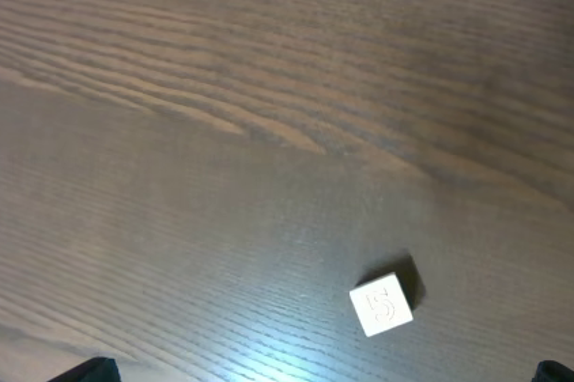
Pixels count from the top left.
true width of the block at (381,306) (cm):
3.2
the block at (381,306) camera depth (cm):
27.0
